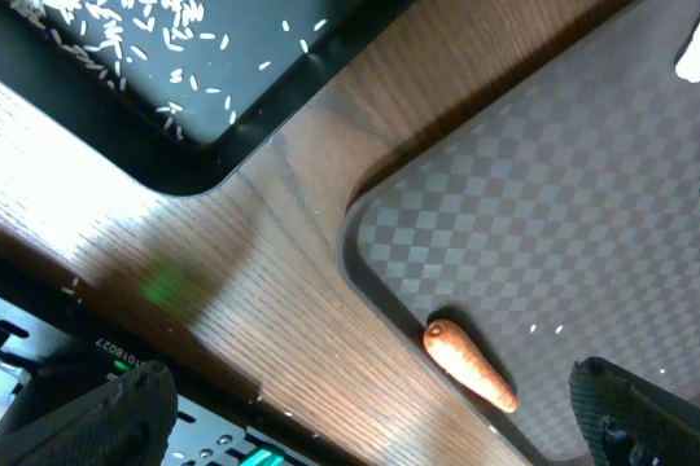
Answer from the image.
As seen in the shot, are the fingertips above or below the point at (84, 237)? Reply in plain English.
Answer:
The fingertips appear below the point at (84, 237) in the shot.
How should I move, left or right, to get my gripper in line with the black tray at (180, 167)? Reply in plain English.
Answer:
Pretty sure it's left.
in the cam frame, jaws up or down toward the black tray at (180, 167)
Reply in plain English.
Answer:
Nudge it up.
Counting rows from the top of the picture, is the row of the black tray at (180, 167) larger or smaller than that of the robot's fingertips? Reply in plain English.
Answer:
The row number is smaller for the black tray at (180, 167).
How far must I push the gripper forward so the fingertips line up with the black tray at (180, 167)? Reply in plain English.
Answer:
121 millimetres forward.
